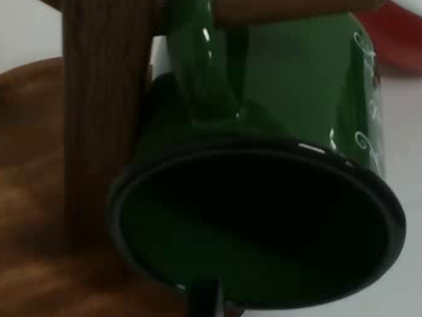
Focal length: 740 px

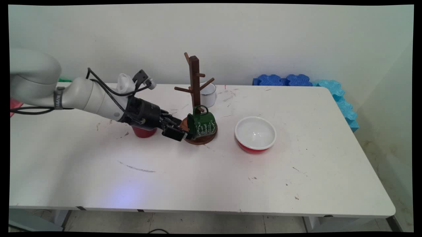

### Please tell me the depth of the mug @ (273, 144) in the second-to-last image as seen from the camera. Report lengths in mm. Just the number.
206

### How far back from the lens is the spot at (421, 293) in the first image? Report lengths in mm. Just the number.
332

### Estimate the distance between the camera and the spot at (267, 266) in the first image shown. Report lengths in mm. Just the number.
281

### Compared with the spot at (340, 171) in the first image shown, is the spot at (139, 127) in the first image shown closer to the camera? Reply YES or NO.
NO.

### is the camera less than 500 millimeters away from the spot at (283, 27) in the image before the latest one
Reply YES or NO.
YES.

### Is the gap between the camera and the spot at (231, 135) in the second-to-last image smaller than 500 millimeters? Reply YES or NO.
YES.

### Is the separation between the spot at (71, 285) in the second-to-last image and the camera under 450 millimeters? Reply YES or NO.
YES.

